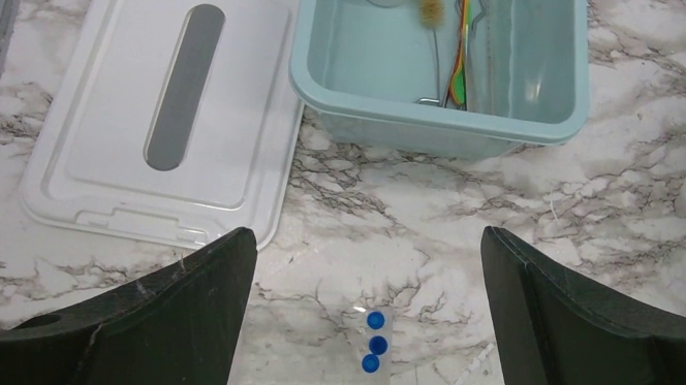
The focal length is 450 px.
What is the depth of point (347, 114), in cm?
29.9
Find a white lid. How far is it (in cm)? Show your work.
Pixel: (158, 167)
Edges: (65, 76), (298, 126)
Apparent size = sqrt((298 - 65)**2 + (126 - 76)**2) = 238 px
True size ~ 21.2 cm
Distance from the camera = focal length * true size / apparent size = 450 * 21.2 / 238 = 40.1 cm
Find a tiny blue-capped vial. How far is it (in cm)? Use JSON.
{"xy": [374, 317], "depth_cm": 32.7}
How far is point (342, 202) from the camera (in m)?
0.425
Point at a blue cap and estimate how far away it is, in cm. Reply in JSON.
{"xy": [371, 360], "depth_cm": 31.9}
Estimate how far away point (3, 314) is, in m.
0.359
